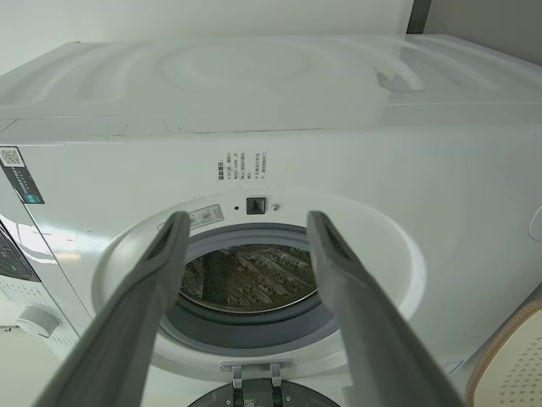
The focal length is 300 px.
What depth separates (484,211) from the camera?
368 mm

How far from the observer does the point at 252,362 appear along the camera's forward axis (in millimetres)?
588

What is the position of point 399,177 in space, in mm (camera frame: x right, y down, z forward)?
(131, -27, 319)

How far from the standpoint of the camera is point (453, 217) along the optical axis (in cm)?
36.8

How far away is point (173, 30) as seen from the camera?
71.7 cm

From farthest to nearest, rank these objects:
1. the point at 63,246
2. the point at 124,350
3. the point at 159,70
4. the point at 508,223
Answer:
the point at 159,70
the point at 508,223
the point at 63,246
the point at 124,350

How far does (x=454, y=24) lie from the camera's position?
68.2 centimetres

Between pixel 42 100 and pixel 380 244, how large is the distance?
457 millimetres

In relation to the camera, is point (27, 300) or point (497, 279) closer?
point (27, 300)

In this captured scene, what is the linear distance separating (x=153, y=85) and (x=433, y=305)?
0.529m

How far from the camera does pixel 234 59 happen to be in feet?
1.647

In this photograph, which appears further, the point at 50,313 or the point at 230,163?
the point at 50,313

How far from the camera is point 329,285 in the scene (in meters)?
0.087

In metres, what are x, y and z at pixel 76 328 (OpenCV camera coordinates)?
(-0.301, 0.194, 0.431)

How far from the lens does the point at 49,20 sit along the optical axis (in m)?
0.650

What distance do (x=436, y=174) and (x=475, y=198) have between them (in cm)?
7.1

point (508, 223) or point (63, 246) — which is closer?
point (63, 246)

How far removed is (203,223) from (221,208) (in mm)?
33

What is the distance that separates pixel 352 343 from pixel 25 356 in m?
1.709

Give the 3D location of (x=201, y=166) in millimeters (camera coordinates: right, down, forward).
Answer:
(-67, -36, 280)

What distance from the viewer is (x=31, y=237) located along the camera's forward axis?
0.311m

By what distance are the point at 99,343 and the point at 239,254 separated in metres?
0.799

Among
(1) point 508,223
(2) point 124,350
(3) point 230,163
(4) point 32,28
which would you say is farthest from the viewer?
(4) point 32,28
